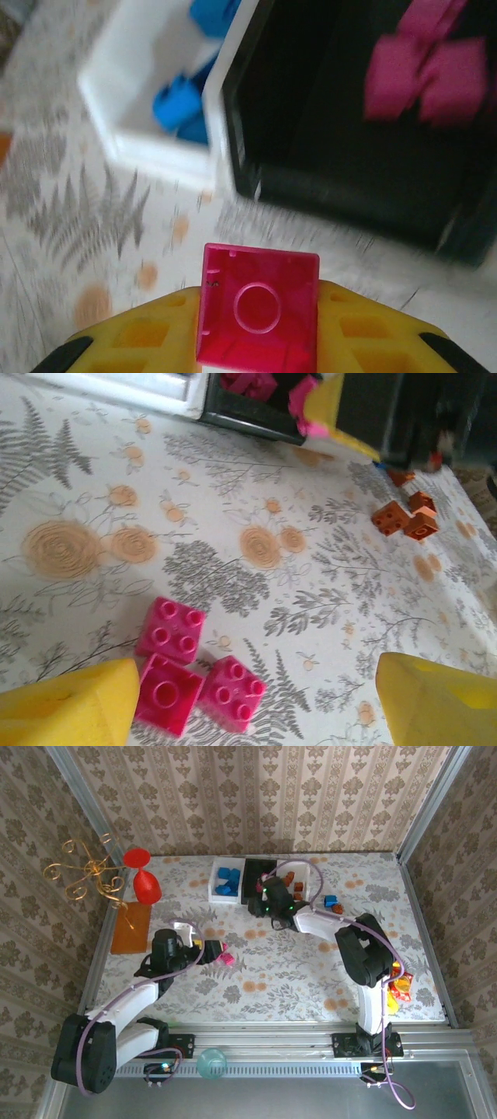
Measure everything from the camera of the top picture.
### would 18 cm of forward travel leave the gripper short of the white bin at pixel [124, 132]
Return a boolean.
False

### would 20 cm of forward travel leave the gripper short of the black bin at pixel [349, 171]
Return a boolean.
False

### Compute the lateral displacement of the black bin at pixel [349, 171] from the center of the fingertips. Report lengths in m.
0.059 m right

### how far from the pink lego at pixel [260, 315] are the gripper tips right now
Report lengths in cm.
About 1.5 cm

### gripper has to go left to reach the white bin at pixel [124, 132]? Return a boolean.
True

